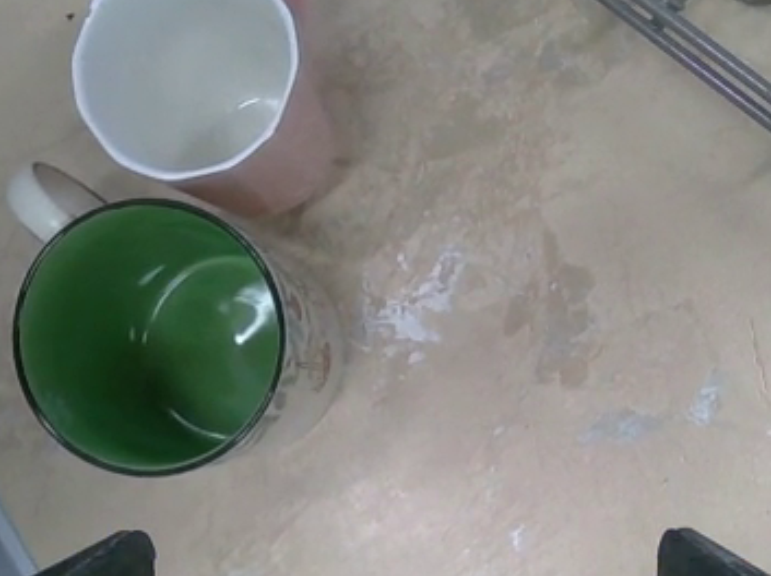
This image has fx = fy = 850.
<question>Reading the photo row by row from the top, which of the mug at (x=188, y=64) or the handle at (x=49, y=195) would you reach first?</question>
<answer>The mug</answer>
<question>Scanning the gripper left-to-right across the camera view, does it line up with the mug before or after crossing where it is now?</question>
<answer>Before</answer>
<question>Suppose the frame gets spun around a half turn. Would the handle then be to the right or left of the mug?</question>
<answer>Right</answer>
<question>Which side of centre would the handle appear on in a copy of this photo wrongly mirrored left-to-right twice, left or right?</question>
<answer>Left</answer>
